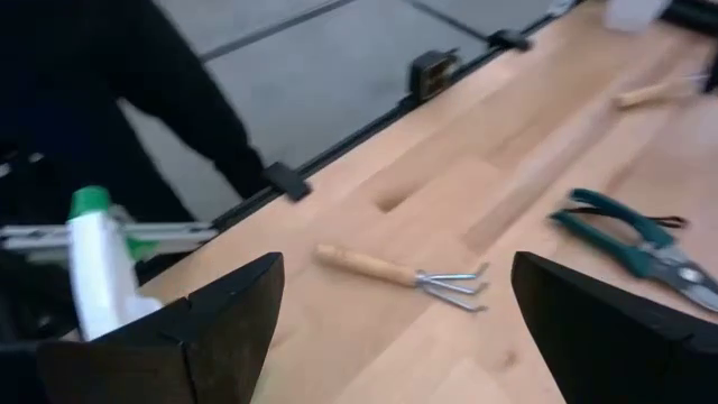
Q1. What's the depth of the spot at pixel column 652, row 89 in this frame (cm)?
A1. 44.7cm

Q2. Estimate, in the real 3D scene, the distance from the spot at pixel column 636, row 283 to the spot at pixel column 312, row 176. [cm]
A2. 32.6cm

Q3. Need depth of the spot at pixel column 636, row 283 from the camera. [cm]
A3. 31.8cm

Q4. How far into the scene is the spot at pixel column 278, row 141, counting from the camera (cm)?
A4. 181.1cm

